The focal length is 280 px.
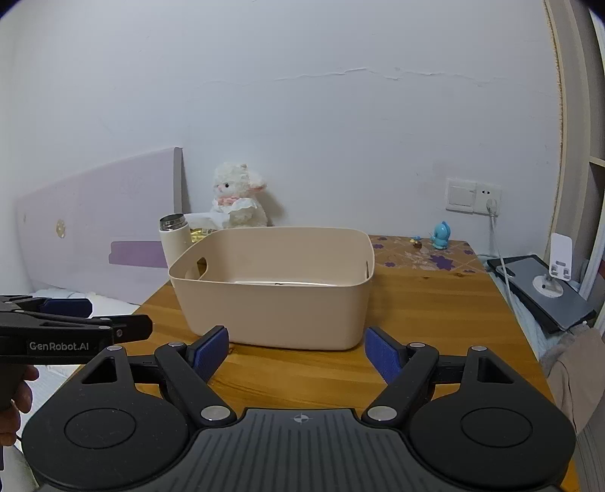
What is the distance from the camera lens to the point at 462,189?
65.7 cm

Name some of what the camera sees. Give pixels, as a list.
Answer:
- phone stand (545, 291)

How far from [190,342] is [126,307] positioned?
2.382ft

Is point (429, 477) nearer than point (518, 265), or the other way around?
point (429, 477)

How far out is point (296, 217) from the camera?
812mm

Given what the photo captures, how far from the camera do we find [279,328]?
36.5 cm

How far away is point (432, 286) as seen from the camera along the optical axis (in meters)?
0.52

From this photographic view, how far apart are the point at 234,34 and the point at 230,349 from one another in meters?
0.81

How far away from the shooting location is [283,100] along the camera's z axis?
2.182ft

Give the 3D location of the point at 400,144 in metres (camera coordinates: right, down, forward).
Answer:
(0.257, -0.316, 0.653)

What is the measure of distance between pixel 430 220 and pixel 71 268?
148.3 cm

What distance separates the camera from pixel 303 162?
73.5cm

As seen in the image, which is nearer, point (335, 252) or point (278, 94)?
point (335, 252)

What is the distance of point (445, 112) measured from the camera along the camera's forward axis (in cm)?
58.1

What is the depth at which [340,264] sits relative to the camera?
517mm

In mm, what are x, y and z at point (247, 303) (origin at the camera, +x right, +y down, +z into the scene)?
(-67, 47, 351)

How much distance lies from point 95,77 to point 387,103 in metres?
1.08
